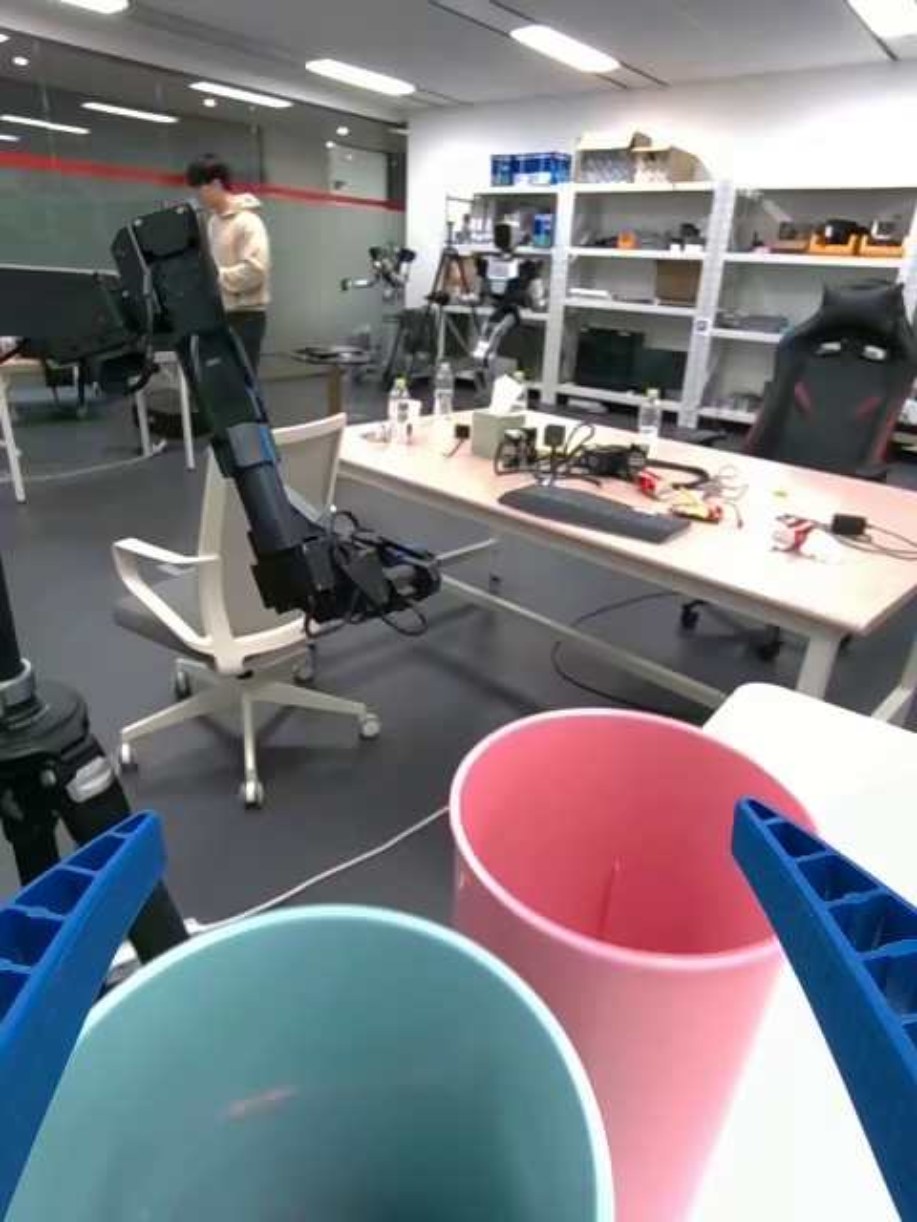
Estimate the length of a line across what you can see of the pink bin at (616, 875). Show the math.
Real size ≈ 12.2 cm
Edge pixels: (456, 925), (765, 999)
Size in pixels = sqrt((765 - 456)^2 + (999 - 925)^2) = 318 px
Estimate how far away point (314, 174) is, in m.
7.043
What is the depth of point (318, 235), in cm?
719.4
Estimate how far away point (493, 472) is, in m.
2.082
